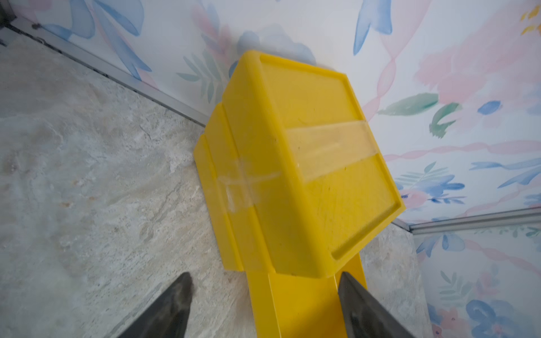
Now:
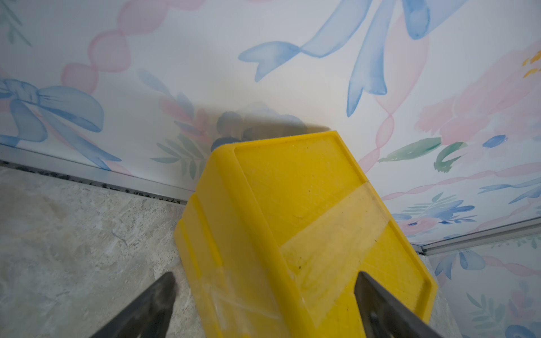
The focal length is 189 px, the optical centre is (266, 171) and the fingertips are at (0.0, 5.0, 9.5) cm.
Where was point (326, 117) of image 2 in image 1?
[335, 56]
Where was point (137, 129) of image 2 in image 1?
[169, 38]
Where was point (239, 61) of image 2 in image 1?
out of view
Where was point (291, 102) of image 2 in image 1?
[305, 30]
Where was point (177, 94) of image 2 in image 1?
[208, 5]
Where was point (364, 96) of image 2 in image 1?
[371, 33]
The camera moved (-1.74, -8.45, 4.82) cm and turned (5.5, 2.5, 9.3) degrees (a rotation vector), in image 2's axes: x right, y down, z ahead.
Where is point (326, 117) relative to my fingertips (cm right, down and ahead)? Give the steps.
Same point in image 1: (335, 56)
Lens distortion: small
Corrected for the turn = (335, 56) rotated by (-5.5, -2.5, -9.3) degrees = (306, 73)
Shift in y = 73 - 117 = -44 px
Pixels from centre = 73 - 171 = -98 px
Depth = (focal length * move down - pixels from centre * move ahead) / shift = (189 * (-8.45) - (-98) * 4.82) / (-44) = (-1597.05 - (-472.36)) / (-44) = -1124.69 / (-44) = 25.6 cm
Right of the camera ~ 8.1 cm
Down from the camera ~ -6.8 cm
Offset = (right, down, depth) - fingertips = (8.1, -6.8, 25.6) - (0.0, 5.0, 9.5) = (8.1, -11.8, 16.1) cm
Between the fingers? no
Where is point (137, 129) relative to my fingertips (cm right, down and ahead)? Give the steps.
Same point in image 1: (169, 38)
Lens distortion: small, but non-square pixels can throw off triangulation
Depth ~ 25.6 cm
Right of the camera ~ -17.5 cm
Down from the camera ~ -5.3 cm
Offset = (right, down, depth) - fingertips = (-17.5, -5.3, 25.6) - (0.0, 5.0, 9.5) = (-17.5, -10.3, 16.1) cm
Between the fingers? no
